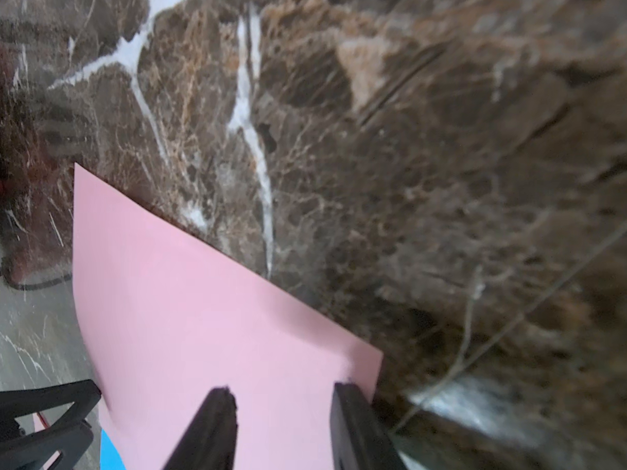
Prompt: you're the gripper. is the pink paper seen at (187, 325) less than 3 cm from your fingertips? Write 1 for yes and 0 for no.
Response: 0

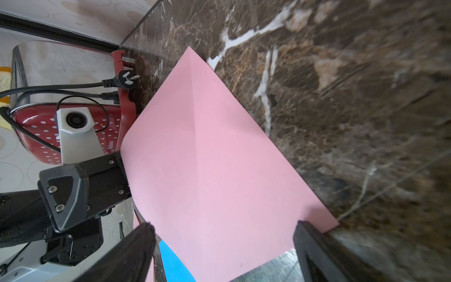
Prompt: you're the gripper. is the pink paper seen at (223, 197) less than 9 cm from your fingertips? Write 1 for yes and 0 for no.
Response: 1

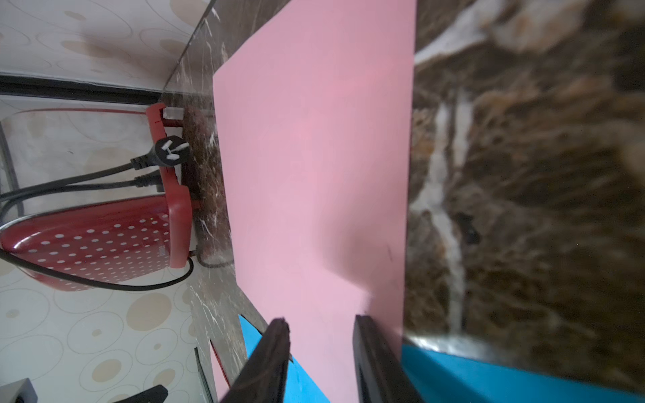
Prompt: you're the gripper. is the pink sheet seen at (312, 90) less than 12 cm from your fingertips? Write 1 for yes and 0 for no.
Response: 1

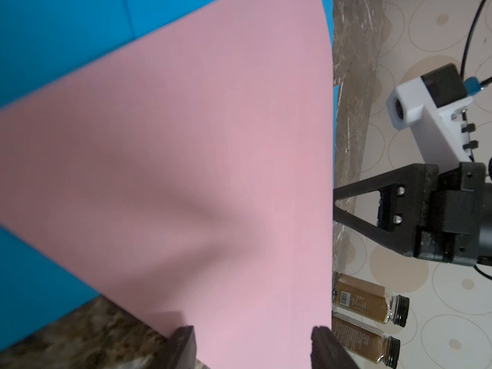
Prompt: you're the gripper. is the pink paper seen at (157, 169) less than 13 cm from your fingertips? Write 1 for yes and 0 for no.
Response: 1

